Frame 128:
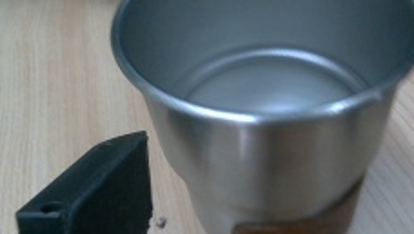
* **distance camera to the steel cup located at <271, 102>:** 130 mm
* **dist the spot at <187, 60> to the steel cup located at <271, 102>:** 31 mm
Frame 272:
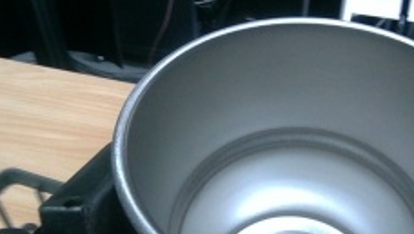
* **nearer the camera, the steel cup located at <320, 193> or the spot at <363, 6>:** The steel cup located at <320, 193>
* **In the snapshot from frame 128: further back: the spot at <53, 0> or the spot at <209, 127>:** The spot at <53, 0>
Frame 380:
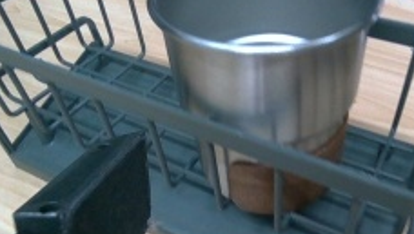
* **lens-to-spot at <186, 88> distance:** 138 mm
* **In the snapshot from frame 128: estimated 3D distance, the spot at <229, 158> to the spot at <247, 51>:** 64 mm
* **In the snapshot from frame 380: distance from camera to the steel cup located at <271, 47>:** 107 mm
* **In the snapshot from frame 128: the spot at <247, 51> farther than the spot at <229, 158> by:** 53 mm
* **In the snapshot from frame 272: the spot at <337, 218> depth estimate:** 122 mm
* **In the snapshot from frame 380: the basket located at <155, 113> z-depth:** 143 mm
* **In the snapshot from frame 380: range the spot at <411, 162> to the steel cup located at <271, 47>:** 122 mm
